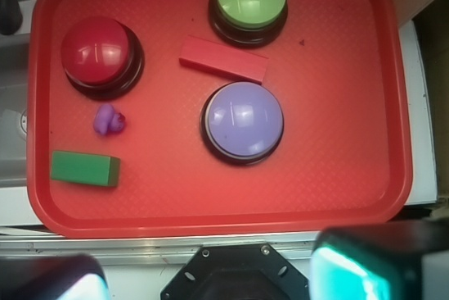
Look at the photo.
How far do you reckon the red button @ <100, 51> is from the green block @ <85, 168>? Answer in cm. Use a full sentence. The actual distance between the red button @ <100, 51> and the green block @ <85, 168> is close to 11cm.
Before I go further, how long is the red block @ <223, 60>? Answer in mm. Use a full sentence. The physical length of the red block @ <223, 60> comes to roughly 90mm.
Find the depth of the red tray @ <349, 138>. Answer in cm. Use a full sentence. The distance between the lens and the red tray @ <349, 138> is 29cm.
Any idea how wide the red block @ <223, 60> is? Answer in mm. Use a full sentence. In reality, the red block @ <223, 60> is 30mm wide.
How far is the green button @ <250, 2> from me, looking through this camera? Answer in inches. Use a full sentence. The camera sees the green button @ <250, 2> at a depth of 10in.
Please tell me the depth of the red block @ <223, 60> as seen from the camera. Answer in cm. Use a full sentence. The red block @ <223, 60> sits 28cm from the camera.
